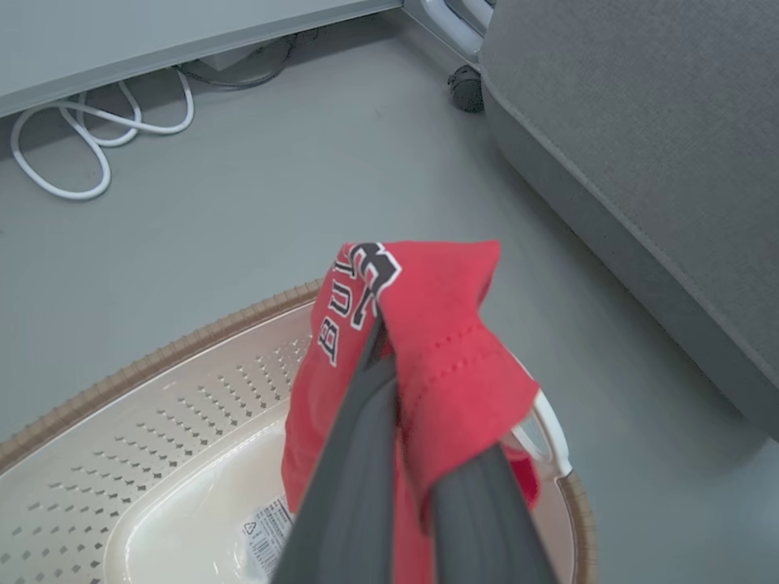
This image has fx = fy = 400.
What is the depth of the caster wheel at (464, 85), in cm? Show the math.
Actual size ≈ 6.2 cm
Edges: (463, 66), (467, 112)
Apparent size = √((467 − 463)² + (112 − 66)²) = 46 px
Depth = focal length × actual size ÷ apparent size = 400 × 6.2 ÷ 46 = 53.9 cm
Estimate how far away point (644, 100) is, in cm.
29.5
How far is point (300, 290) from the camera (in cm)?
23.5
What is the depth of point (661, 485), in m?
0.374
